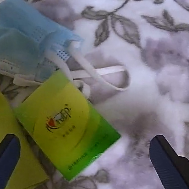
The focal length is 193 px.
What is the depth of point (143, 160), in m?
0.13
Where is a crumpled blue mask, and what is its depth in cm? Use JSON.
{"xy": [23, 41], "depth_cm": 14.2}
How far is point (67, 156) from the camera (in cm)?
11.4
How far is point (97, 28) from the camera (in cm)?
17.0
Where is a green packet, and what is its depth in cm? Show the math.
Location: (70, 129)
Edge pixels: (39, 148), (90, 102)
Span in the image = √((90 − 39)² + (148 − 102)²) = 69 px
Physical span ≈ 4.5 cm
Distance = focal length × physical span / span in the image = 193 × 4.5 / 69 = 12.6 cm
